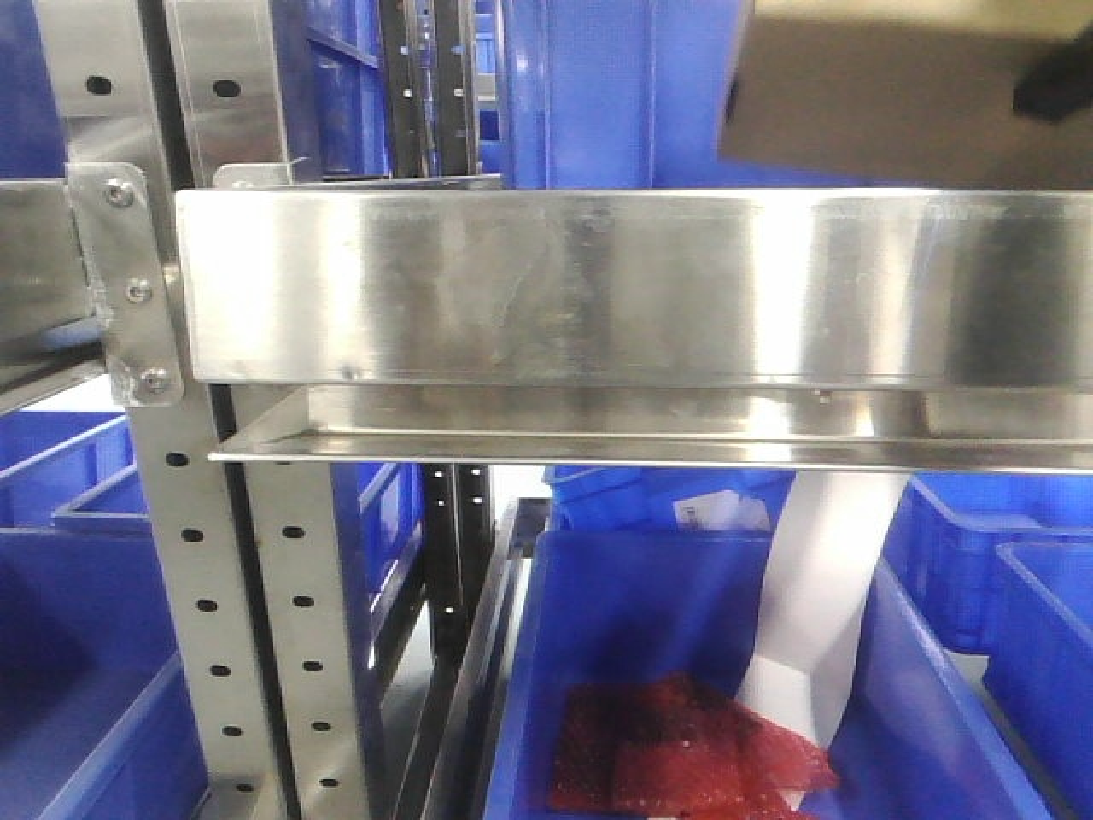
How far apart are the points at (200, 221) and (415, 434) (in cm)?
11.3
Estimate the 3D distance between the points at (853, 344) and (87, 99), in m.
0.37
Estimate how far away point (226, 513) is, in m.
0.48
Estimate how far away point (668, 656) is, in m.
0.94
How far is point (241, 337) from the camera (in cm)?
30.5
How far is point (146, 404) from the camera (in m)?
0.46
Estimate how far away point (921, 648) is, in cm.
71.0
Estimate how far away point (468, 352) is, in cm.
30.3
